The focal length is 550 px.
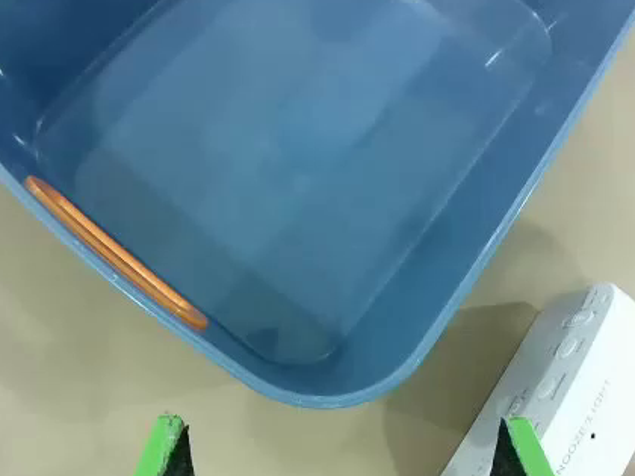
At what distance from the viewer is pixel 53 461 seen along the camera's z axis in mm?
221

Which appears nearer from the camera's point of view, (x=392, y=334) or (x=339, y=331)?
(x=392, y=334)

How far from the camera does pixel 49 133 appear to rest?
24.1cm

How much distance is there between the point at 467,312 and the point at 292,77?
5.75 inches

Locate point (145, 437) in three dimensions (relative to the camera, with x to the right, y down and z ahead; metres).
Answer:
(-0.079, 0.090, 0.231)

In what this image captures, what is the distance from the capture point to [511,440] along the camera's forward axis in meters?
0.117

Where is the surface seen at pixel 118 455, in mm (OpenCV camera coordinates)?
(-92, 98, 227)

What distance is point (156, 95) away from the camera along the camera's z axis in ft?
0.829

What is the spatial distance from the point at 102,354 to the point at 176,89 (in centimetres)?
13.0

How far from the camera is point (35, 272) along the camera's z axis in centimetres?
23.7

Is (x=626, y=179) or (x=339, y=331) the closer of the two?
(x=339, y=331)

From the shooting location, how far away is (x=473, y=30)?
0.290 metres

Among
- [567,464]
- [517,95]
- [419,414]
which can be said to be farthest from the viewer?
[517,95]

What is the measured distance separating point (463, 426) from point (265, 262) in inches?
5.00

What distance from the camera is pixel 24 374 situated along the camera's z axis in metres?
0.227

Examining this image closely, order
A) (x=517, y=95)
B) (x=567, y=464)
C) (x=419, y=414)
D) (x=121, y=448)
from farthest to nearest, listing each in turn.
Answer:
(x=517, y=95) > (x=419, y=414) > (x=121, y=448) > (x=567, y=464)

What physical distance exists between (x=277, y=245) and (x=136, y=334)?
77 mm

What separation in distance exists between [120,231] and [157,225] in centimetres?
1.8

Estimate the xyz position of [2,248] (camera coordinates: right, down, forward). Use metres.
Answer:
(-0.153, 0.003, 0.237)

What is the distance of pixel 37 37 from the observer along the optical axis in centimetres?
20.1

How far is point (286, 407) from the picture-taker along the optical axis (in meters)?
0.244

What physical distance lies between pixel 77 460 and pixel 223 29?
22.2cm

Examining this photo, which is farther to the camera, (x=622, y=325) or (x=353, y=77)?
(x=353, y=77)
